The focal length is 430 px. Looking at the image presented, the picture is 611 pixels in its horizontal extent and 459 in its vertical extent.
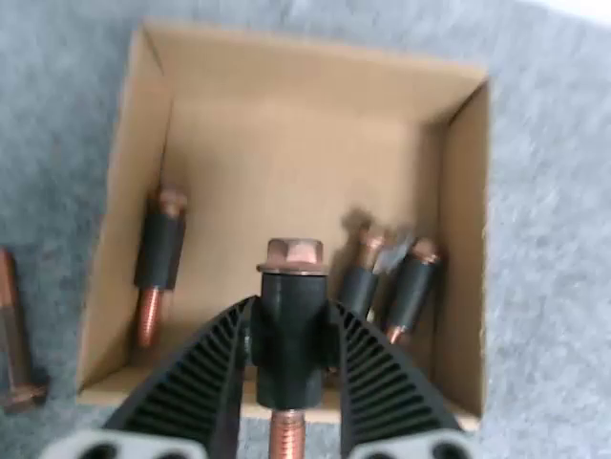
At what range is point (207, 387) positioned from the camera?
8.7 cm

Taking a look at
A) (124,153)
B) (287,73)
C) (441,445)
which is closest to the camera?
(441,445)

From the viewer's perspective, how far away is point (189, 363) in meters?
0.092

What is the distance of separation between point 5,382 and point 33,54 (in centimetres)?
17.0

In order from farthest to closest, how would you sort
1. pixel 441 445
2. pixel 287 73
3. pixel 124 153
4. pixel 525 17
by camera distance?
pixel 525 17 → pixel 287 73 → pixel 124 153 → pixel 441 445

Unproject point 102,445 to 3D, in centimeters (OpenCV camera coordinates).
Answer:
(-3.6, 3.6, 7.2)

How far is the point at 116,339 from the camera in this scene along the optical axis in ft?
0.623

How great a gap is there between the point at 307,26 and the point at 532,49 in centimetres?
14.0

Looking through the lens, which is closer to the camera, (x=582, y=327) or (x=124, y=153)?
(x=124, y=153)

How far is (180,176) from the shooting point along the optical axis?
0.228 metres

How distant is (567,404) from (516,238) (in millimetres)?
91

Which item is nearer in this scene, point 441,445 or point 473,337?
point 441,445

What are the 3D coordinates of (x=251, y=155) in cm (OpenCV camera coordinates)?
(-3.5, -4.1, 23.4)

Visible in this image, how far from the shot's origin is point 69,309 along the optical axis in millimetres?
211

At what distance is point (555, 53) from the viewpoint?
10.65 inches

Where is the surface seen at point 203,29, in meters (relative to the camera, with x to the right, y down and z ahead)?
(-0.050, -0.090, 0.193)

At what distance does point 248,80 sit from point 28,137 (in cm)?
11.9

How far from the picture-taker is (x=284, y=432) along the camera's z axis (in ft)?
0.372

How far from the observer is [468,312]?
0.194 m

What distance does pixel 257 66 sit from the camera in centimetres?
20.6

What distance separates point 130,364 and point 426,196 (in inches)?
6.84

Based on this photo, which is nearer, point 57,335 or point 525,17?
point 57,335

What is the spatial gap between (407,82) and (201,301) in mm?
147
